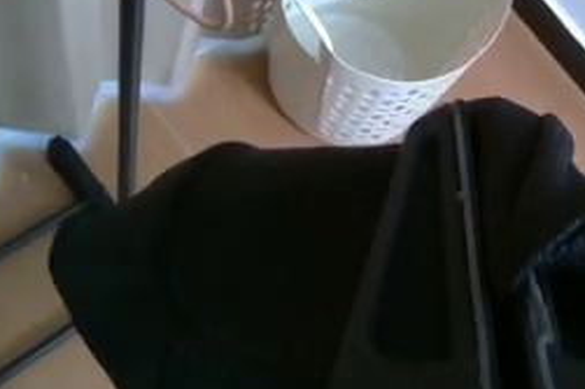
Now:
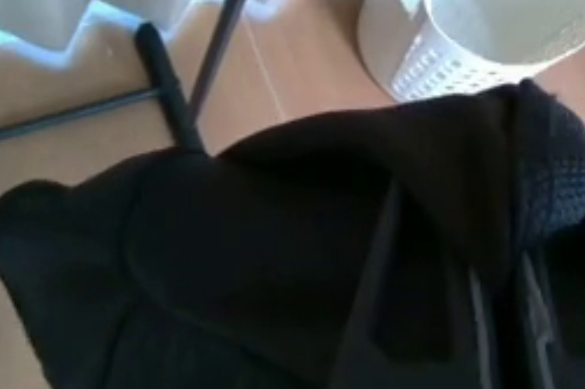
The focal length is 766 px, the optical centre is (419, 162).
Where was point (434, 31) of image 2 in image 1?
[342, 68]
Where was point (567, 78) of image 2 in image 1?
[489, 74]
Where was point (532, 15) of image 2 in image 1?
[437, 22]
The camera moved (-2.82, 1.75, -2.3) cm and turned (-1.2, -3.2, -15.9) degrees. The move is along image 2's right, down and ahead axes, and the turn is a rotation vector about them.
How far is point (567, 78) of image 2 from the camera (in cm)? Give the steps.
Match in image 1: (489, 74)
Lens distortion: small
Corrected for the turn = (489, 74) rotated by (1.2, 3.2, 15.9) degrees = (556, 86)
Shift in x = 556 - 567 = -11 px
Pixels from centre = 556 - 419 = 137 px
Depth = (focal length * move right - pixels from centre * move ahead) / shift = (766 * (-2.82) - 137 * (-2.3)) / (-11) = (-2160.12 - (-315.1)) / (-11) = -1845.02 / (-11) = 167.7 cm
